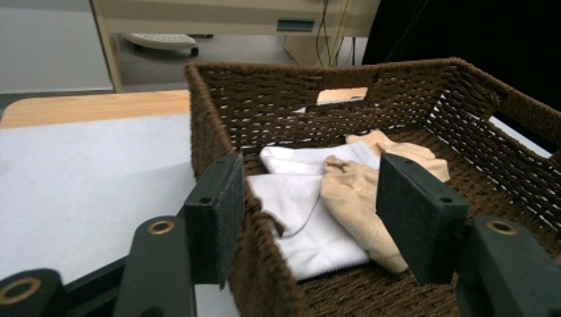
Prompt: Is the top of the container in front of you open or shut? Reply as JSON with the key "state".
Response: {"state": "open"}

Prompt: What's the depth of the surface at column 314, row 19 in this frame?
Response: approx. 157.7 cm

Prompt: Out of the spot at column 298, row 221 and the surface at column 53, row 143, which one is the farther away?
Response: the surface at column 53, row 143

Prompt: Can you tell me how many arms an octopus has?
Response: An octopus has eight arms.

Prompt: is the camera less than 10 cm away from the basket at column 217, row 119
Response: no

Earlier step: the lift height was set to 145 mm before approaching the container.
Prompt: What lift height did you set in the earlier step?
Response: 145 mm

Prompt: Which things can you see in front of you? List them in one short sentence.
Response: I can see a brown woven basket holding white and beige fabric items, a table with a pale top, and my dark gripper fingers.

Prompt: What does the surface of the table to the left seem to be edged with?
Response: Light wood or wood-effect trim

